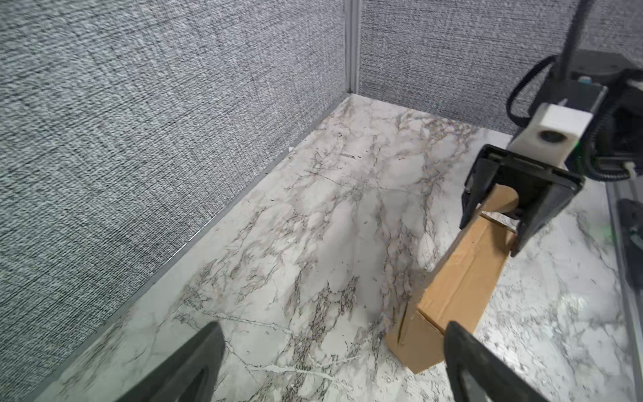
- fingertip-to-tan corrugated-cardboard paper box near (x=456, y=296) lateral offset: Right 10.9 centimeters
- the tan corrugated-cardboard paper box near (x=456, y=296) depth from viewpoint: 19.3 centimeters
